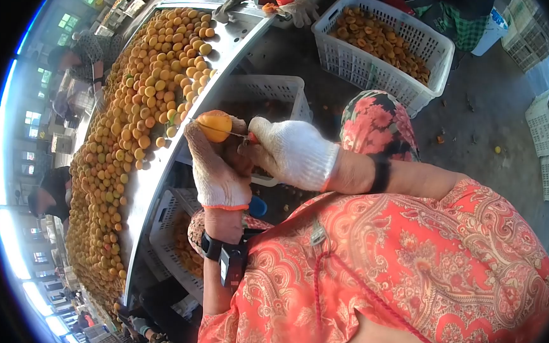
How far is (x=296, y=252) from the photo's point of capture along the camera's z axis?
213mm

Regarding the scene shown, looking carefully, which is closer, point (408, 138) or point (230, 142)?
point (230, 142)

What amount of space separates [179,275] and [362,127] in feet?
3.05

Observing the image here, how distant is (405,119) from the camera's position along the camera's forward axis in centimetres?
28.6

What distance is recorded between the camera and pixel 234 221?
0.26 m

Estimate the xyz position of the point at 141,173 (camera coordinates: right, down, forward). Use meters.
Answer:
(-0.498, 0.010, 0.600)

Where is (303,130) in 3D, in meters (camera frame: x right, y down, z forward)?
(0.036, -0.051, 0.235)

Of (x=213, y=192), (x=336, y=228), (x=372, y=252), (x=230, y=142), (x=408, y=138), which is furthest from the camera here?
(x=408, y=138)

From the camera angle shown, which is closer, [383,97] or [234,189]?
[234,189]

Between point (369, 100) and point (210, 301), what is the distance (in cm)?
43.7

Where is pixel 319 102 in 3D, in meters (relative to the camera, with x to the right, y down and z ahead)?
(0.196, -0.304, 0.802)

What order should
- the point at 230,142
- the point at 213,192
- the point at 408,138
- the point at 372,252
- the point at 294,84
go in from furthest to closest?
the point at 294,84
the point at 408,138
the point at 230,142
the point at 213,192
the point at 372,252

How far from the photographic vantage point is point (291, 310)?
15.2 cm

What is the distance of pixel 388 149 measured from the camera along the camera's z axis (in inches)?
11.71

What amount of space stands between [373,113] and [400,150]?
0.08 metres

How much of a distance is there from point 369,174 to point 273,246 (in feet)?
0.49

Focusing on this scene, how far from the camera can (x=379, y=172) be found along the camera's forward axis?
223 millimetres

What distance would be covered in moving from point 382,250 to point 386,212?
48 mm

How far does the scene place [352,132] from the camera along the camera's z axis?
34.2cm

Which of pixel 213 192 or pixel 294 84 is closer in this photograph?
pixel 213 192

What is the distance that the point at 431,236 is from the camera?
12.4 cm

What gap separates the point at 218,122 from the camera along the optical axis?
0.696 feet

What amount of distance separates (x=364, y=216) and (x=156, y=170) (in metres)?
0.62
